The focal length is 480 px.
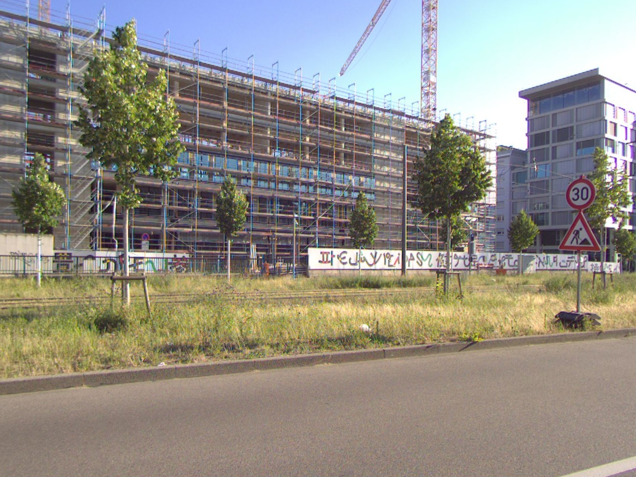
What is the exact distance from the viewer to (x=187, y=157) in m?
47.1

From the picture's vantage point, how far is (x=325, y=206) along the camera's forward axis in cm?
5715

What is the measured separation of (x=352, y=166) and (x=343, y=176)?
1.87 meters

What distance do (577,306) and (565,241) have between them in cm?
297

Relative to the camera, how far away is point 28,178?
2080 cm

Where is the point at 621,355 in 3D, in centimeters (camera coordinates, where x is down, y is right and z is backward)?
(167, 448, -751)

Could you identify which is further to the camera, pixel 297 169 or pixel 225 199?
pixel 297 169

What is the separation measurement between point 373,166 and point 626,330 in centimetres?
5433

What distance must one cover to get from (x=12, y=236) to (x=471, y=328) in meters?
34.6

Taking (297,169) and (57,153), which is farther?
(297,169)

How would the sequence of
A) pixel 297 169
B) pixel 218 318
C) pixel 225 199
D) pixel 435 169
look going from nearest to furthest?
pixel 218 318, pixel 435 169, pixel 225 199, pixel 297 169

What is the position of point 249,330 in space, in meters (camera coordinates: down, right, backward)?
(1.50, -1.19, -8.05)

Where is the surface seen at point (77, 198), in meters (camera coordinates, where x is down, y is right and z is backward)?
(-3.38, -21.05, -40.18)

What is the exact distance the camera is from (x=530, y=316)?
9.83 meters

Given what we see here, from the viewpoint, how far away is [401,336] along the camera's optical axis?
25.7 ft

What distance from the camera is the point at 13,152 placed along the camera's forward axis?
37644mm

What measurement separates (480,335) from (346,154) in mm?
60118

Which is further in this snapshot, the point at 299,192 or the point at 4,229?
the point at 299,192

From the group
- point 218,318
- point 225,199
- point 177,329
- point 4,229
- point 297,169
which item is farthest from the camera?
point 297,169

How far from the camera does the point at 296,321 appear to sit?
935 centimetres

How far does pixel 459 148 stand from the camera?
47.9 feet

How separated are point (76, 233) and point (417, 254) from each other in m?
37.2

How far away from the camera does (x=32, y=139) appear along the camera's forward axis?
43311 millimetres
